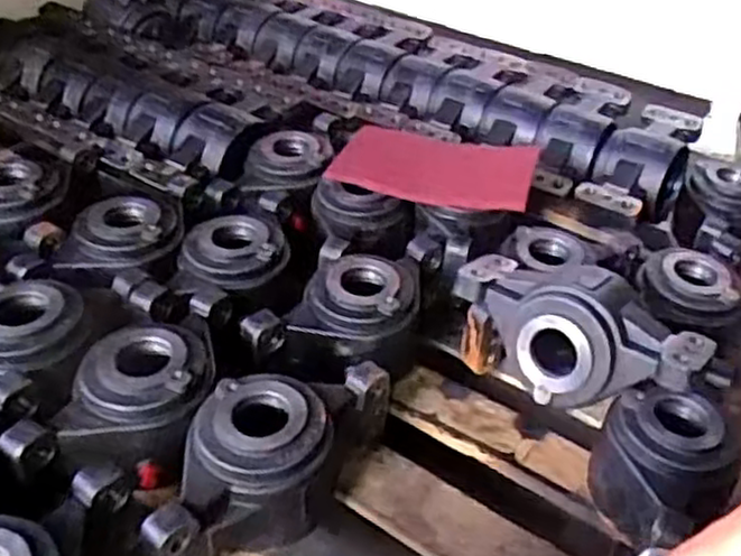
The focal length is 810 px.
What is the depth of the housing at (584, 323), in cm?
73.8
